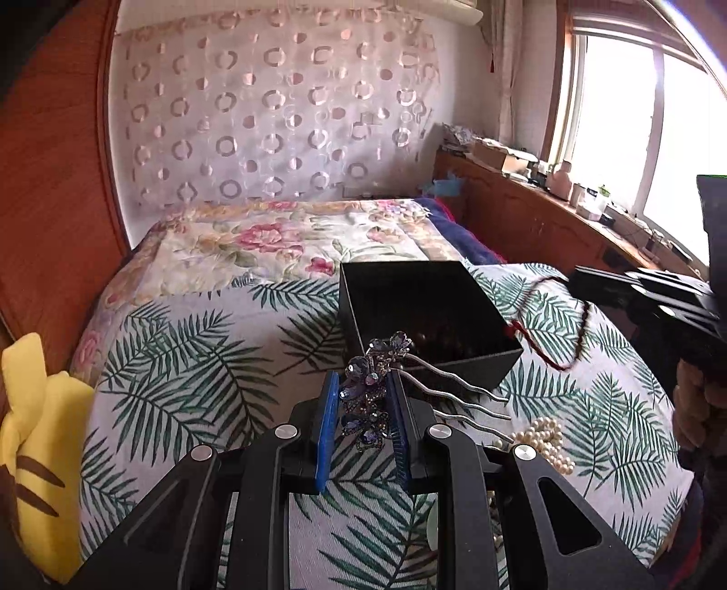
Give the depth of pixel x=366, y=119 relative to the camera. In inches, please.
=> 65.1
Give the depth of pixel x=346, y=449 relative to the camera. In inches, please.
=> 7.1
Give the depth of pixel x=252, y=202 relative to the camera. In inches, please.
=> 71.4
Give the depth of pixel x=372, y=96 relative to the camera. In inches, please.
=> 60.7
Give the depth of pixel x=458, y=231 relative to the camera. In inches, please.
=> 46.6
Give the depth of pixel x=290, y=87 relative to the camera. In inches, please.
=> 53.6
